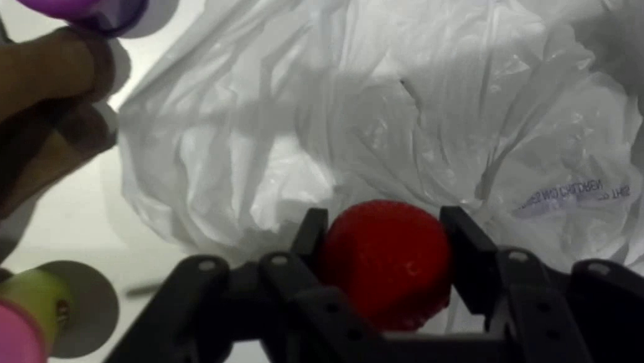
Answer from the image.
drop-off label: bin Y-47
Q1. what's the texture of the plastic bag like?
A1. crumpled and wrinkled

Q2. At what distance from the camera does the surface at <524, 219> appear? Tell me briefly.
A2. The camera is 25 centimeters from the surface at <524, 219>.

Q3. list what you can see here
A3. A black gripper, a round red object, a white plastic bag with some printing, a person's fingers, a purple object and a yellow-green and pink object on a white surface.

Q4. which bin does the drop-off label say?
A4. Y-47

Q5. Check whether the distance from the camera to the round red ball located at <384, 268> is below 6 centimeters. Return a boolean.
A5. false

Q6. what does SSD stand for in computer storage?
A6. solid-state drive

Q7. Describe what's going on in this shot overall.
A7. A black gripper is holding a round red object in front of a crumpled white plastic bag on a white surface. A person's fingers reach in from the left, next to a purple object at the top. A yellow-green and pink object sits partly in view at the lower left.

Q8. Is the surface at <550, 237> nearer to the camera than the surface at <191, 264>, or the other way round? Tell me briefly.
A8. The surface at <191, 264> is nearer the lens.

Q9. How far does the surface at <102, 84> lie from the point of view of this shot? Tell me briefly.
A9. Maybe 21 centimeters.

